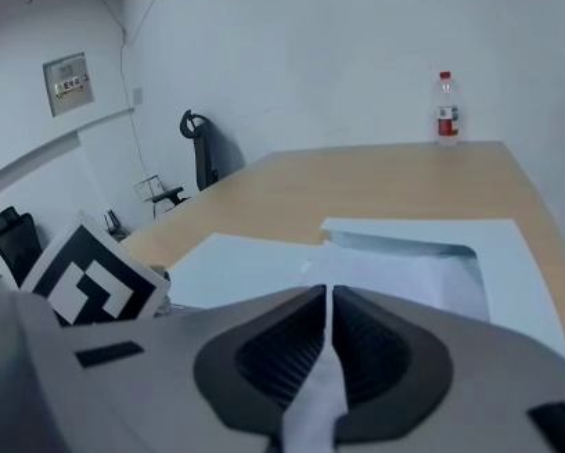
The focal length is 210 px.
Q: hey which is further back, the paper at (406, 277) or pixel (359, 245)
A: pixel (359, 245)
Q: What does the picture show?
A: A gripper is in front of a wooden table with pale sheets and a plastic bottle on it, with office chairs and a white wall behind.
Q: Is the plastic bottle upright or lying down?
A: The plastic bottle is standing upright.
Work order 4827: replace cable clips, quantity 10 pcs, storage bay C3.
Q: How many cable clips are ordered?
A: 10 pcs
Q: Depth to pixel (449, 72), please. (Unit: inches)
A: 14.1 in
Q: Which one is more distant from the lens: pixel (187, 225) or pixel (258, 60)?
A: pixel (258, 60)
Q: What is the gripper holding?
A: A thin white piece, like paper or cloth
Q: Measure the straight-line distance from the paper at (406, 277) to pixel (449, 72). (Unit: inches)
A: 23.5 in
